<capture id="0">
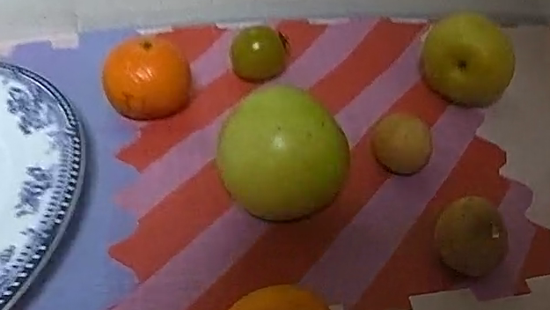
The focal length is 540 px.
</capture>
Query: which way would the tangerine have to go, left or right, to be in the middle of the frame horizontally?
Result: right
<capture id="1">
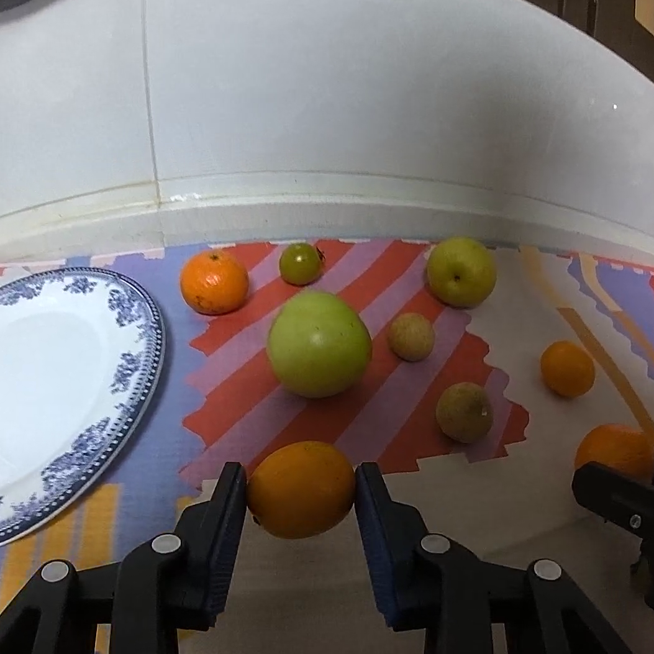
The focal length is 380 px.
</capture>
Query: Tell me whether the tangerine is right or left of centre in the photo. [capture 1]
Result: left
